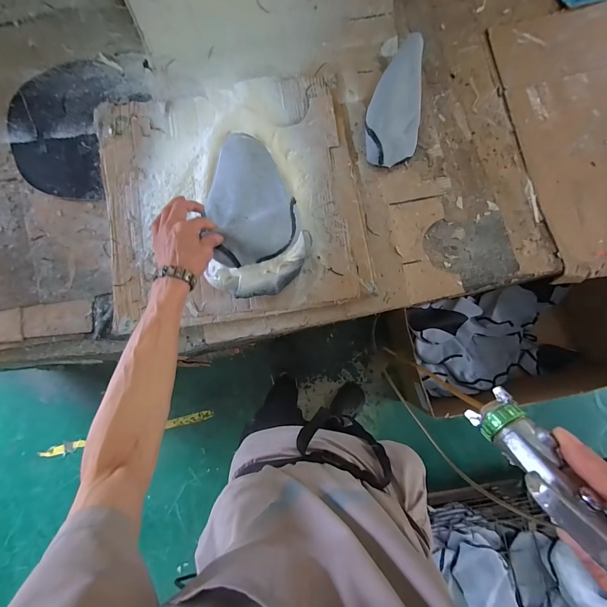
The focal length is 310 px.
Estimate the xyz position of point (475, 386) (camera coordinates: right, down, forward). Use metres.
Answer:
(0.699, 0.338, 1.258)

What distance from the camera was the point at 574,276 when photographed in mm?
779

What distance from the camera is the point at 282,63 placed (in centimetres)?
81.8

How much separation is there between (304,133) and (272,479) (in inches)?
27.90

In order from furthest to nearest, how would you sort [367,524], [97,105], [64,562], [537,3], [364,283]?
[537,3], [97,105], [364,283], [367,524], [64,562]

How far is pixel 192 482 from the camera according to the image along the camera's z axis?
136.3 cm

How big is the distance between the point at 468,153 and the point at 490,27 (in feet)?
1.28

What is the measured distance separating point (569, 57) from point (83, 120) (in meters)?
1.28

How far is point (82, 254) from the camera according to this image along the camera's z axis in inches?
28.47

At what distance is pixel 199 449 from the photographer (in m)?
1.39

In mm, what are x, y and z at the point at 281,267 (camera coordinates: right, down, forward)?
(-45, -74, 631)

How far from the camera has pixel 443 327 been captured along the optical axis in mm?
1297

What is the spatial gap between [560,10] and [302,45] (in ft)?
2.39

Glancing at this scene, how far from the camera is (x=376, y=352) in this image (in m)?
1.42

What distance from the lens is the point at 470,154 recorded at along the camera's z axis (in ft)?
2.57

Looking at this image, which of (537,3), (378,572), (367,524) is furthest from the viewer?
(537,3)

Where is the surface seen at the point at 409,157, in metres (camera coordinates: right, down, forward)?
(0.250, -0.345, 0.734)

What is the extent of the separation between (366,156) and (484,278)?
15.91 inches

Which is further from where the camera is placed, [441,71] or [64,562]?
[441,71]

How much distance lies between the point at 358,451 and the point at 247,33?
0.96m

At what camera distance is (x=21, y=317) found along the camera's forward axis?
2.329ft

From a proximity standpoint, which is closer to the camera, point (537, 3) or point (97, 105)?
point (97, 105)

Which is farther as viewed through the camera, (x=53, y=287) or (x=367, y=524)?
(x=53, y=287)
